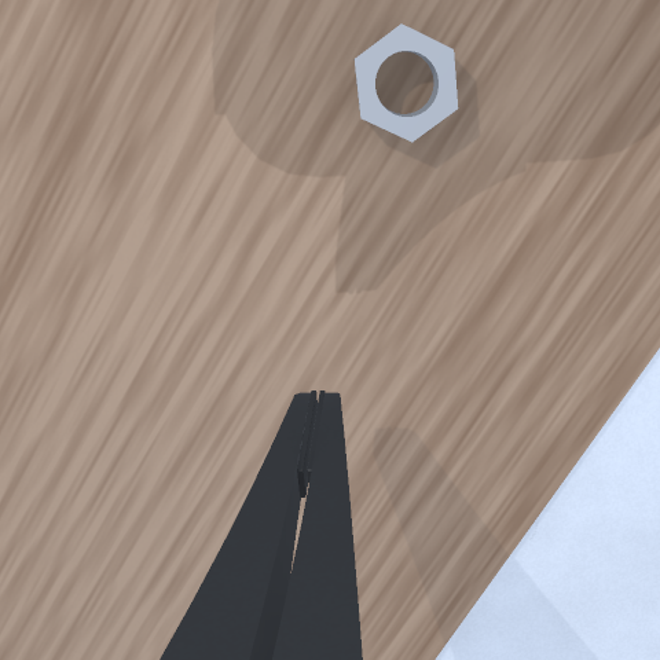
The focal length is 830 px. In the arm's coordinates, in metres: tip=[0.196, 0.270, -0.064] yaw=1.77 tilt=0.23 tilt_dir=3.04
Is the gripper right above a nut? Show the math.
Nut: pixel (440, 92)
Spot straight below the gripper: (323, 355)
Offset right in the picture ~ 0.026 m
Offset up in the picture ~ 0.057 m
Picture right, in the arm's axes = (cos(yaw), sin(yaw)) = (cos(1.77), sin(1.77)) = (-0.198, 0.980)
Picture up, in the arm's axes = (-sin(yaw), cos(yaw)) = (-0.980, -0.198)
Move = offset right * picture right + offset up * picture up = 0.026 * (-0.198, 0.980) + 0.057 * (-0.980, -0.198) = (-0.061, 0.014) m
Target = tip + move = (0.196, 0.270) + (-0.061, 0.014) = (0.135, 0.284) m
Length of the move = sqrt((-0.061)**2 + 0.014**2) = 0.063 m
Lined up (within 0.02 m)? 0.063 >= 0.02, so no
